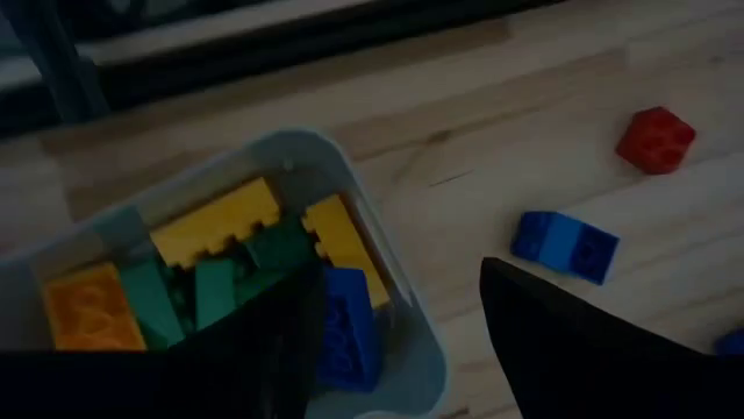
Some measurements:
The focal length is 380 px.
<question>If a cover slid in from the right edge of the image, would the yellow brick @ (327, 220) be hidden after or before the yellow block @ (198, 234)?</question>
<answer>before</answer>
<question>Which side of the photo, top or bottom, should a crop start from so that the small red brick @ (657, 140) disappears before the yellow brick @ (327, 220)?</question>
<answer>top</answer>
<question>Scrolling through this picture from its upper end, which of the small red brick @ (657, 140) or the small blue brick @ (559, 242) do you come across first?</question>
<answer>the small red brick</answer>
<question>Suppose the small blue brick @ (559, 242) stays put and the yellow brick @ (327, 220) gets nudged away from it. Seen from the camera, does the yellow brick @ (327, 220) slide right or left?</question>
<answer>left</answer>
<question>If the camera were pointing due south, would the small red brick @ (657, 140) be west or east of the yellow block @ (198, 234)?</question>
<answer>west</answer>
